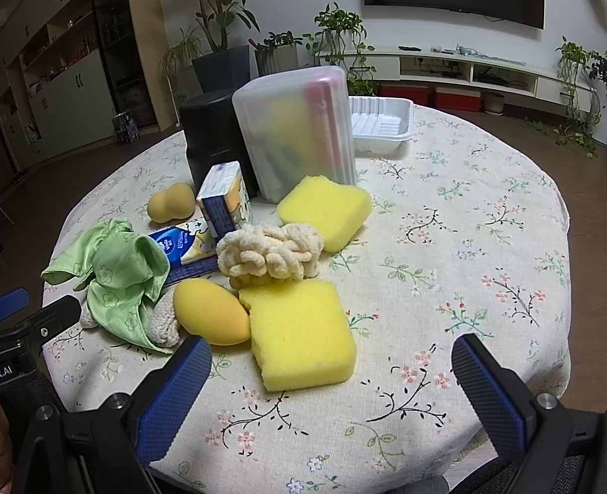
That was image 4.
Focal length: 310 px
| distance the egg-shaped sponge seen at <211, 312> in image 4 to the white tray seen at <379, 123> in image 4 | 40 cm. |
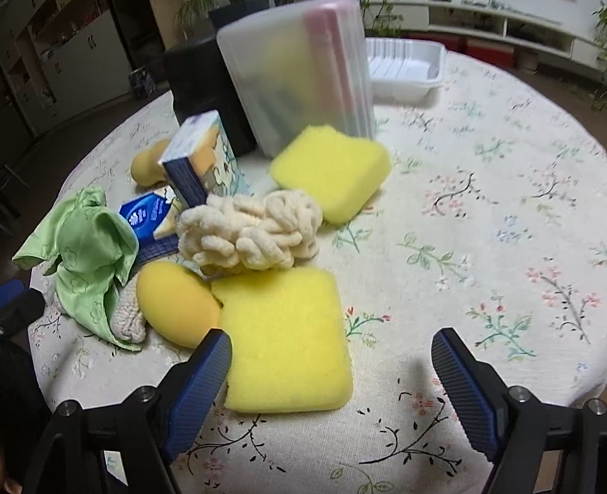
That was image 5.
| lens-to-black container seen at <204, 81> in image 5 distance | 22 cm. |
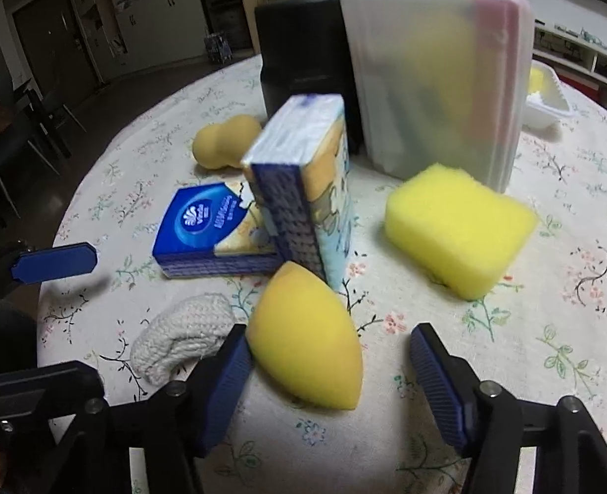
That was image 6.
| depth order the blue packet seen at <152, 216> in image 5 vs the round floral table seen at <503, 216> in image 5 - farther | The blue packet. |
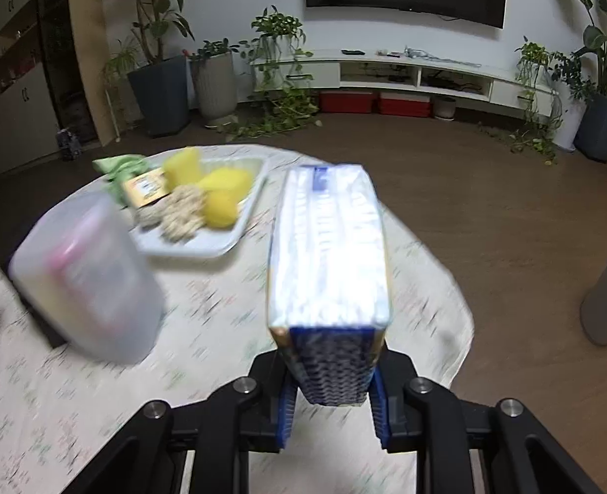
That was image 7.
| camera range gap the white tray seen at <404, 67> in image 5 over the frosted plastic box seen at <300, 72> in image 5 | 17 cm. |
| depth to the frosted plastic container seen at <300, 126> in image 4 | 25 cm. |
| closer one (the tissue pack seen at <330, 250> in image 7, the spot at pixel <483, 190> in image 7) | The tissue pack seen at <330, 250> in image 7. |
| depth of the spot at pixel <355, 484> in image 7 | 15 cm. |
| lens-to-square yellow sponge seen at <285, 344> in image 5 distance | 12 cm. |
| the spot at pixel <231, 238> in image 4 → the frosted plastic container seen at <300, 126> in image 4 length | 13 cm. |
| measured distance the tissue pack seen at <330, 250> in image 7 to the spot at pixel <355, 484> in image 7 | 18 cm. |
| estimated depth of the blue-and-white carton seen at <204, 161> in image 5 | 15 cm. |
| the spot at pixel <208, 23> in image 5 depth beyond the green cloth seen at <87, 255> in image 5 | 159 cm. |
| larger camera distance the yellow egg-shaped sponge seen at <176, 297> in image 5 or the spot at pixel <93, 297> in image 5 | The spot at pixel <93, 297> in image 5. |
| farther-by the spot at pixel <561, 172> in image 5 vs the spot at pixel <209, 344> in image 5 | 8 cm. |
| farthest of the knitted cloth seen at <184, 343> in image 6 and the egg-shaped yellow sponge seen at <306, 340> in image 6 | The knitted cloth. |
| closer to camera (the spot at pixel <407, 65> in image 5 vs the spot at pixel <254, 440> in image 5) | The spot at pixel <254, 440> in image 5. |
